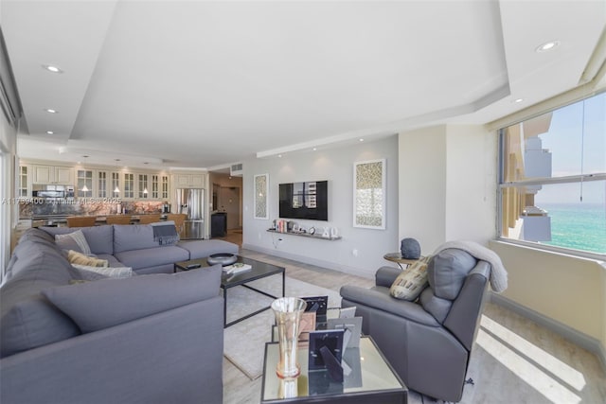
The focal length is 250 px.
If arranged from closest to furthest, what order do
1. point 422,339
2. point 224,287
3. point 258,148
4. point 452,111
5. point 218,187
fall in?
point 422,339
point 224,287
point 452,111
point 258,148
point 218,187

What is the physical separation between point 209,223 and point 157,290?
7624mm

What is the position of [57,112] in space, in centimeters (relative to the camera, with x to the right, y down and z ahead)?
(-287, -105, 292)

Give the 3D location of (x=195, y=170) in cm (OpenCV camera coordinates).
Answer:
(-365, -106, 851)

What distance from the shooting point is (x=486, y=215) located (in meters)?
3.36

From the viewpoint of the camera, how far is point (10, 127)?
3.21 meters

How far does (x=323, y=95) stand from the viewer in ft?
8.78

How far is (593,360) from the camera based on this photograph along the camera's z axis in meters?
2.10

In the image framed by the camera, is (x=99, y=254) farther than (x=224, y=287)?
Yes

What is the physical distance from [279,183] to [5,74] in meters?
4.31

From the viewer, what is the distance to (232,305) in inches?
124

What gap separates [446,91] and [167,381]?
129 inches

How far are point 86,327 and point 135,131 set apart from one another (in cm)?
382

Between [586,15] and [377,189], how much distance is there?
294 centimetres

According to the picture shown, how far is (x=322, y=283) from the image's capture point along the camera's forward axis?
4.00 metres

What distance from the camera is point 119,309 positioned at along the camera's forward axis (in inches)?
48.1

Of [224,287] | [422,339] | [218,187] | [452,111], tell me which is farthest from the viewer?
[218,187]

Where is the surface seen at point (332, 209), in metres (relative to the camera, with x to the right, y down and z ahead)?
(0.58, 0.15, 4.89)

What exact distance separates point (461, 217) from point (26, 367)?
396cm

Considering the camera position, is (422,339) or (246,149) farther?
(246,149)

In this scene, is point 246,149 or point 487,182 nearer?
point 487,182

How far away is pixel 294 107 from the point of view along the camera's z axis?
9.93 ft

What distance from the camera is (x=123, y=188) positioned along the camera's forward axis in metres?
7.66
